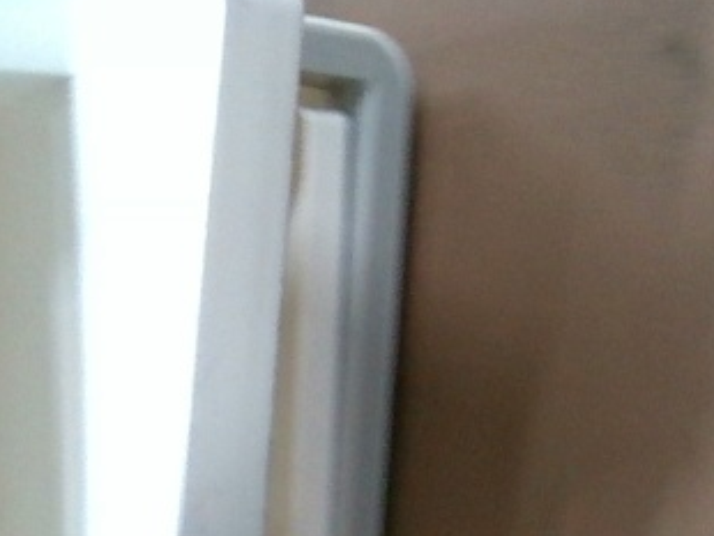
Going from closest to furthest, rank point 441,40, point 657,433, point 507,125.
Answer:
point 657,433 < point 507,125 < point 441,40

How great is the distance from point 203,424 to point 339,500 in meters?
0.14

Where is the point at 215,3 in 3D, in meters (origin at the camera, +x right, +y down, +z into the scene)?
(-0.019, -0.035, 0.120)

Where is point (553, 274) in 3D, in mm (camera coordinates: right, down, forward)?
(43, 2, 204)

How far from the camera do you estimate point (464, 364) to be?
0.746 feet

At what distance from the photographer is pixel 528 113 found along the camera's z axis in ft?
0.70

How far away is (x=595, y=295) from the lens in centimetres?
19.4

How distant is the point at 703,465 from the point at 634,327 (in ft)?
0.10

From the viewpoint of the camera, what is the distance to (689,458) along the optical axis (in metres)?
0.17

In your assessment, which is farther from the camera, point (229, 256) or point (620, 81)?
point (620, 81)

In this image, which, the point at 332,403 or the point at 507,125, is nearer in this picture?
the point at 507,125

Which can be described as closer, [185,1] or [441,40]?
[185,1]

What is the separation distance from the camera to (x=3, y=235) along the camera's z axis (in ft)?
0.80

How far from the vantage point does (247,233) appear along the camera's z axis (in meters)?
0.12

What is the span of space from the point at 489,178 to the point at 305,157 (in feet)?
0.16

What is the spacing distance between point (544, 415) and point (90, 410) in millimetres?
111

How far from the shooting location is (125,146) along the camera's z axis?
0.643 ft

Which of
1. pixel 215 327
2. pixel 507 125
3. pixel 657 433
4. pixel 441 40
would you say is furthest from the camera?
pixel 441 40

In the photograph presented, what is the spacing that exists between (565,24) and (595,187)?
37 mm

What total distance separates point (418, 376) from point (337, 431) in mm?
27

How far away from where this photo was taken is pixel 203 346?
11.4cm

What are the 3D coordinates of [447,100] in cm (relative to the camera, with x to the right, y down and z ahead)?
(2.2, -4.2, 23.6)

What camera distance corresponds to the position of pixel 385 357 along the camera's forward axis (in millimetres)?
246
